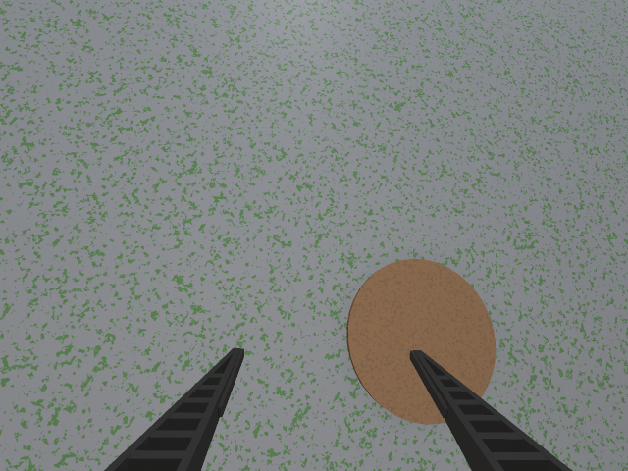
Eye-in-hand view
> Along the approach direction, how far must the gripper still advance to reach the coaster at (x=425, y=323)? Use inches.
2in
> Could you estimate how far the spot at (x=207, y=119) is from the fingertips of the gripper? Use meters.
0.18m
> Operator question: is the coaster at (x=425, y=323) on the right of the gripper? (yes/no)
yes
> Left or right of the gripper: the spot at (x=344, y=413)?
right
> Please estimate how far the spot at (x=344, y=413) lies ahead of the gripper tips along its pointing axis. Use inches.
1in
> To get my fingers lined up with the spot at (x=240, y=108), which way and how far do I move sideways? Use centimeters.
left 6cm
